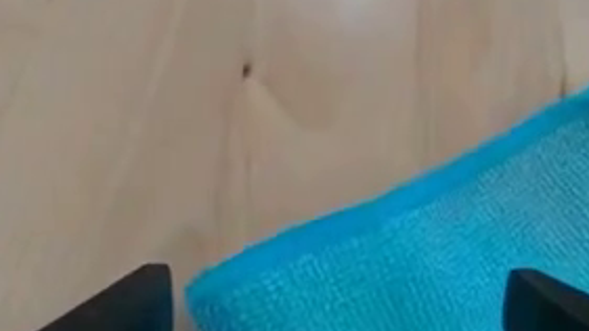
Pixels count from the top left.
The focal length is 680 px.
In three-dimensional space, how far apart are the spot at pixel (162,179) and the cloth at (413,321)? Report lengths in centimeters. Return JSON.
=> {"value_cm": 5.9}
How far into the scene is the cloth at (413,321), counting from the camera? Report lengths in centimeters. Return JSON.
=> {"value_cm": 13.9}
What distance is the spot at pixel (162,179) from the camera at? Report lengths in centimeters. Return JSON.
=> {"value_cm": 14.3}
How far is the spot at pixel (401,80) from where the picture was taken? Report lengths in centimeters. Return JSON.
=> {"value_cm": 17.7}
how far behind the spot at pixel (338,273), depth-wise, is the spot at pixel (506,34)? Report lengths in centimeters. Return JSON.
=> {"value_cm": 5.9}
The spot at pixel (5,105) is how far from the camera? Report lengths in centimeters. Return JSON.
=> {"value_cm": 14.2}
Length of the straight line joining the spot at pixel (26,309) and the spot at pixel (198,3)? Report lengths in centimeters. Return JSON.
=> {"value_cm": 8.8}
